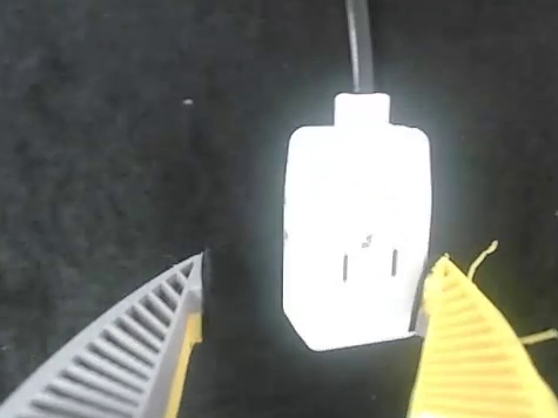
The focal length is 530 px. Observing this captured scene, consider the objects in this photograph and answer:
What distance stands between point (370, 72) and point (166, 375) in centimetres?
8.4

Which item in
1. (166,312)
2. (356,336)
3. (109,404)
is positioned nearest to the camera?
(109,404)

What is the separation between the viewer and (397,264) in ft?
0.41

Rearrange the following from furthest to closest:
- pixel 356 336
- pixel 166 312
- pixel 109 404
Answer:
pixel 356 336, pixel 166 312, pixel 109 404

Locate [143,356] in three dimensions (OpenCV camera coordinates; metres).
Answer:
(-0.024, 0.026, 0.093)

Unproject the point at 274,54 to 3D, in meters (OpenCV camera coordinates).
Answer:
(-0.001, -0.037, 0.128)

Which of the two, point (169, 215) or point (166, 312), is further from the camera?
point (169, 215)

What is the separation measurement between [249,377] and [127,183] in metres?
0.06

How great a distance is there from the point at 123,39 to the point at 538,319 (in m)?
0.13

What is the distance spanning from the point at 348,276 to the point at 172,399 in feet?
0.16

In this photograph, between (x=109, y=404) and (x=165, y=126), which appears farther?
(x=165, y=126)

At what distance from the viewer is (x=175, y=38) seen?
0.12 metres

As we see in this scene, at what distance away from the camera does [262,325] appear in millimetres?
138

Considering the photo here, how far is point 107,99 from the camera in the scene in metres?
0.12

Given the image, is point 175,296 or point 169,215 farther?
point 169,215

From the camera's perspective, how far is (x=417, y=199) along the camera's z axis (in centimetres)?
12.3

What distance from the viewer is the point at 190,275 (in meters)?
0.11

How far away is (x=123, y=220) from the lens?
12.7 centimetres

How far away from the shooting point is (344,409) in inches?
5.75

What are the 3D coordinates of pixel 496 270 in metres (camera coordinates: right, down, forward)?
(0.058, 0.016, 0.146)

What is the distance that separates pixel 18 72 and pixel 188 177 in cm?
4.5

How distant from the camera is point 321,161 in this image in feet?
0.39
